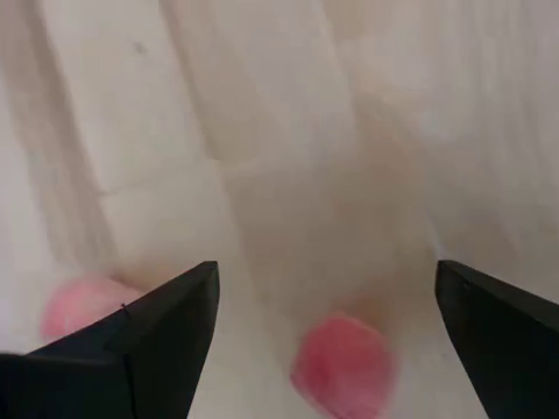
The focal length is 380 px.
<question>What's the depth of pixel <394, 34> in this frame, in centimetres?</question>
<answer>11.1 cm or so.</answer>
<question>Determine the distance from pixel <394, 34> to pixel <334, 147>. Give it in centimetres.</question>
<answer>Roughly 3.7 cm in a straight line.</answer>
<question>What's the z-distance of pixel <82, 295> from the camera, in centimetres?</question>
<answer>Roughly 11.6 cm.</answer>
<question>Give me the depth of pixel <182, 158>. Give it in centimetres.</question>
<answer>13.1 cm or so.</answer>
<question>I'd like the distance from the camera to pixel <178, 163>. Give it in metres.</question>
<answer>About 0.131 m from the camera.</answer>
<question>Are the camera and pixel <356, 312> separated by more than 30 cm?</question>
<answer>Nope</answer>
